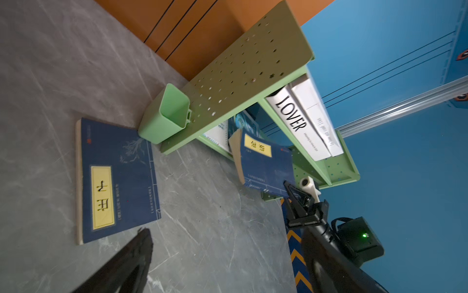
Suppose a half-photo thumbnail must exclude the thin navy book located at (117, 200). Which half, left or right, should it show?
Right
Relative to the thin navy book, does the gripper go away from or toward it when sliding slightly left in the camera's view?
Toward
